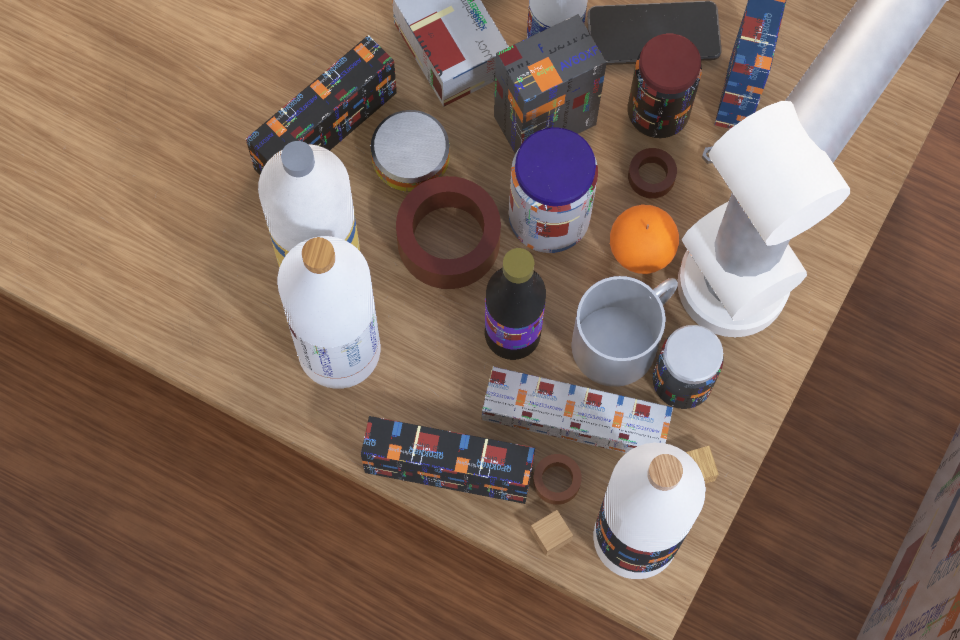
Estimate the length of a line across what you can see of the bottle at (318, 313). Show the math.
Real span ≈ 8.4 cm
Edge pixels: (287, 319), (374, 305)
Span in the image = sqrt((374 - 287)^2 + (319 - 305)^2) = 88 px
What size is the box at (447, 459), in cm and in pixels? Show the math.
Real span ≈ 17.0 cm
Edge pixels: (363, 443), (530, 475)
Span in the image = sqrt((530 - 363)^2 + (475 - 443)^2) = 170 px
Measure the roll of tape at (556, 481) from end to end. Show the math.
Real span ≈ 5.2 cm
Edge pixels: (551, 503), (563, 455)
Span in the image = sqrt((563 - 551)^2 + (503 - 455)^2) = 49 px
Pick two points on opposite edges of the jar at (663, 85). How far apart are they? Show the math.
Real span ≈ 6.7 cm
Edge pixels: (633, 78), (695, 93)
Span in the image = sqrt((695 - 633)^2 + (93 - 78)^2) = 64 px
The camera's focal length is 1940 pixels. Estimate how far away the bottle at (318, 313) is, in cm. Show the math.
Distance = focal length * real span / span in the image = 1940 * 8.4 / 88 = 185.2 cm
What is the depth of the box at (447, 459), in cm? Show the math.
Distance = focal length * real span / span in the image = 1940 * 17.0 / 170 = 194.0 cm
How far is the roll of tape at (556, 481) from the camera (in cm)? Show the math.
Distance = focal length * real span / span in the image = 1940 * 5.2 / 49 = 205.9 cm
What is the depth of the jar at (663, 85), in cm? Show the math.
Distance = focal length * real span / span in the image = 1940 * 6.7 / 64 = 203.1 cm
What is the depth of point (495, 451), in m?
1.941
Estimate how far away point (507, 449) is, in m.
1.941
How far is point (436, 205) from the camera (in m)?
2.098
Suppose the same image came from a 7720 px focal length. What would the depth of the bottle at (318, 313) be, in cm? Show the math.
Distance = focal length * real span / span in the image = 7720 * 8.4 / 88 = 736.9 cm
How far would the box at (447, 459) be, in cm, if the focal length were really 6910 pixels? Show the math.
Distance = focal length * real span / span in the image = 6910 * 17.0 / 170 = 691.0 cm
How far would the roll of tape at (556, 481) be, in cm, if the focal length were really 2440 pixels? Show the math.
Distance = focal length * real span / span in the image = 2440 * 5.2 / 49 = 258.9 cm
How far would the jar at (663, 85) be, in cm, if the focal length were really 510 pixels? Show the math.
Distance = focal length * real span / span in the image = 510 * 6.7 / 64 = 53.4 cm
